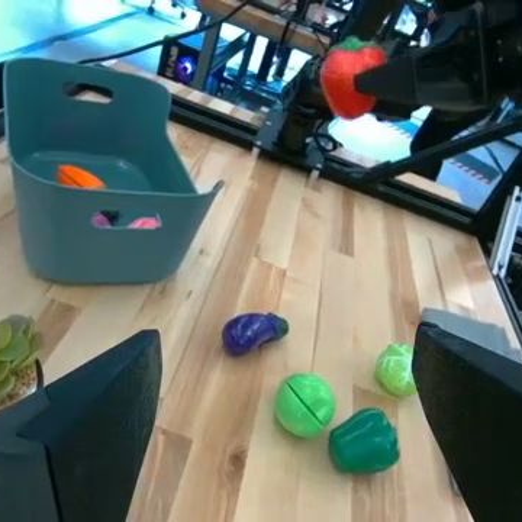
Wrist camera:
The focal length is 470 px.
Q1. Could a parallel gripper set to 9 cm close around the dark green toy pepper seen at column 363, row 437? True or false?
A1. True.

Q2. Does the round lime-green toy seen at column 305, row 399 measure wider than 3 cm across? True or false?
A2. True.

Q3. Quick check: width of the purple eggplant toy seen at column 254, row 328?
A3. 3.2 cm.

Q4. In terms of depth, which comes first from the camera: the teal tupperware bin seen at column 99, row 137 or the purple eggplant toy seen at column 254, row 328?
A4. The purple eggplant toy.

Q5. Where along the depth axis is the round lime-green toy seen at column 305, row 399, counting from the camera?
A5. 37.3 cm.

